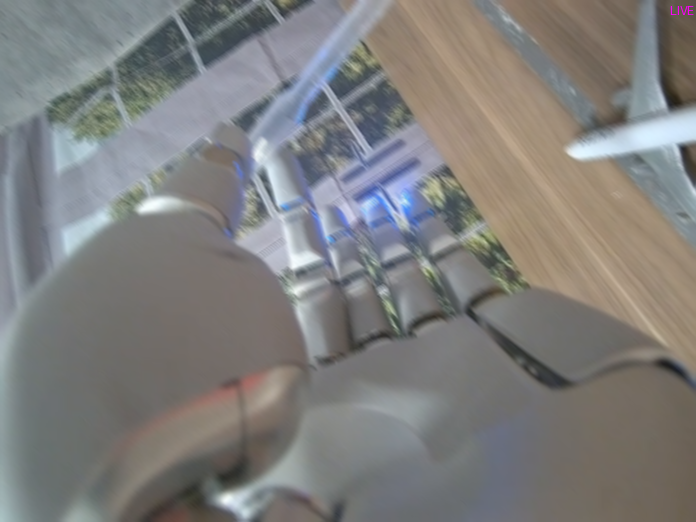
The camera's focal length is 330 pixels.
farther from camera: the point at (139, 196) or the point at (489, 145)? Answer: It would be the point at (139, 196).
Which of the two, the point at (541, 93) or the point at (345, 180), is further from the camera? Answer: The point at (345, 180) is farther.
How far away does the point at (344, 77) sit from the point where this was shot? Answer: I'd estimate 640 mm.
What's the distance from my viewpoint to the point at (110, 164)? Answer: Roughly 721 mm from the viewpoint.
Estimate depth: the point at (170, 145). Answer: Its depth is about 694 mm.
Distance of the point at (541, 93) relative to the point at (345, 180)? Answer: approx 347 mm
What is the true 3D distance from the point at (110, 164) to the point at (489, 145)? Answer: I'd say 751 mm.
